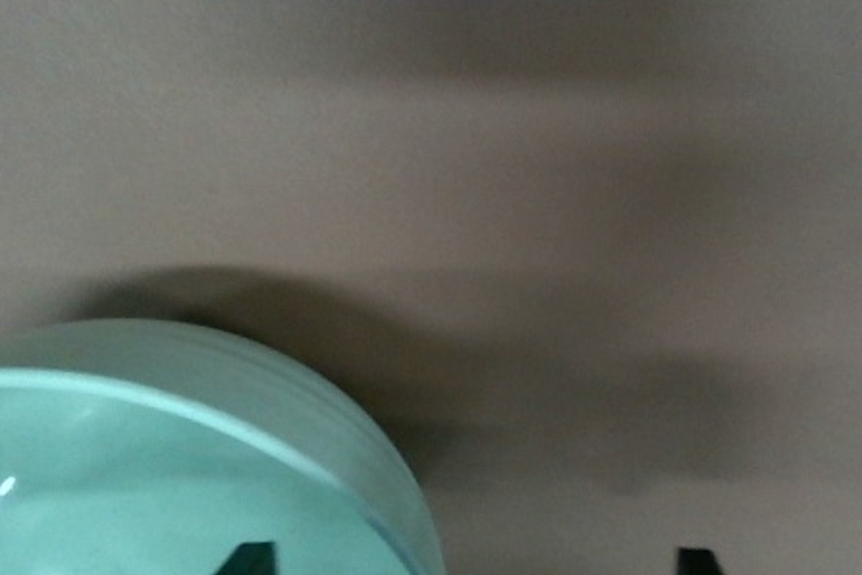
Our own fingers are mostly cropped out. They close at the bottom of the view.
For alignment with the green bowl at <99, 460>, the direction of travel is left.
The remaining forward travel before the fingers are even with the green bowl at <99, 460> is 2.0 cm.
